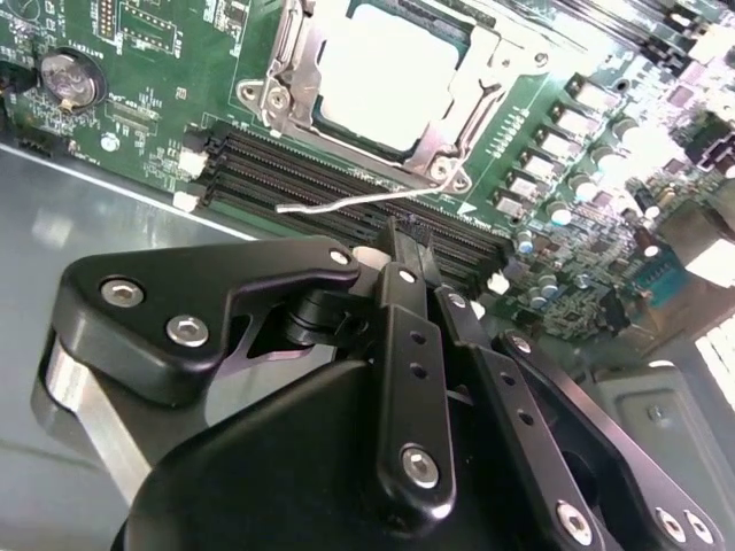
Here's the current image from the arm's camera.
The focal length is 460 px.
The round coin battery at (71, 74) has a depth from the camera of 6.8 inches.
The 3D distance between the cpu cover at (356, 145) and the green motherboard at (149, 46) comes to 3.4 inches.
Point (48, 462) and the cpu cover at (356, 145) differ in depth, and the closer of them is point (48, 462).
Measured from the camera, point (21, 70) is 7.0 inches away.
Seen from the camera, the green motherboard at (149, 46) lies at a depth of 6.7 inches.
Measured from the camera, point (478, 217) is 8.1 inches away.
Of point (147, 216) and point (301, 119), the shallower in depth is point (301, 119).
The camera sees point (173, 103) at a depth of 7.2 inches.
